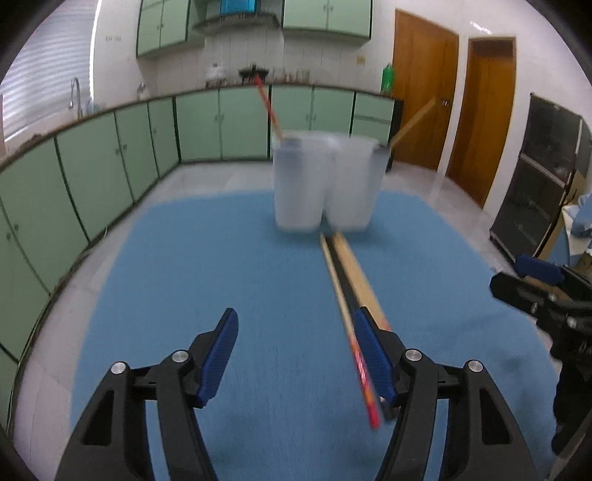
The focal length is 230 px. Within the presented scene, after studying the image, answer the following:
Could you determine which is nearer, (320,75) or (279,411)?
(279,411)

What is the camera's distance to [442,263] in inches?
10.87

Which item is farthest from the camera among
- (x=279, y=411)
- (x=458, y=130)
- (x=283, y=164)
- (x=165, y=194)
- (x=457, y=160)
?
(x=457, y=160)

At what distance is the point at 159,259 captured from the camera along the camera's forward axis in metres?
0.254

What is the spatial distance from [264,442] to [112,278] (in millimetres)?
256

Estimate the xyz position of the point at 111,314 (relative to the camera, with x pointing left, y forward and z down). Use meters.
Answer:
(0.203, 0.181, 0.070)

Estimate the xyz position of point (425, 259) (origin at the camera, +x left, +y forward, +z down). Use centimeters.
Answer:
(-18.2, 28.2, 1.2)

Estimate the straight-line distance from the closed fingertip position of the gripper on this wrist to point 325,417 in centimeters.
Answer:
9.3

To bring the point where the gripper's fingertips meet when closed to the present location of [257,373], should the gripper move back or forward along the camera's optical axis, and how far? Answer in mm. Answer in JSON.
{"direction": "forward", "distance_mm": 31}

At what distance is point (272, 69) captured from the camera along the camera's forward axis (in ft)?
5.386

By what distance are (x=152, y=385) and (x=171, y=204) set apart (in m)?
0.376

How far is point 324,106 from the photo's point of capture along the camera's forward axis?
1.644m

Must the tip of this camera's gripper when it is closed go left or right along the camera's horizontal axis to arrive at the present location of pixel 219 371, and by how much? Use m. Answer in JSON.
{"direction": "left", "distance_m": 0.031}

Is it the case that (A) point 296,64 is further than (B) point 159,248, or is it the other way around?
(A) point 296,64

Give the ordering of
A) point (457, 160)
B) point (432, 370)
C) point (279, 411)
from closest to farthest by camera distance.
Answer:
point (432, 370), point (279, 411), point (457, 160)

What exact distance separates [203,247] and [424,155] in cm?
294.1

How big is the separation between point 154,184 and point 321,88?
165.4 cm

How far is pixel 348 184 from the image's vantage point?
10.68 inches

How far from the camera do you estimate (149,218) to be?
0.325 m

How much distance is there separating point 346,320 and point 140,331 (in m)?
0.203

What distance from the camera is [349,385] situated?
0.513 feet

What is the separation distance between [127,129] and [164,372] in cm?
173.2

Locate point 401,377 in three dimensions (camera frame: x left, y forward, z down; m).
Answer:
(-0.038, 0.065, 0.045)

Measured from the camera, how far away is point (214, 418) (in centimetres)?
12.8

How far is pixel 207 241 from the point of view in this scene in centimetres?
28.7

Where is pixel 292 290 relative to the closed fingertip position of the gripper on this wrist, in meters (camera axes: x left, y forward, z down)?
(0.003, 0.102, 0.006)
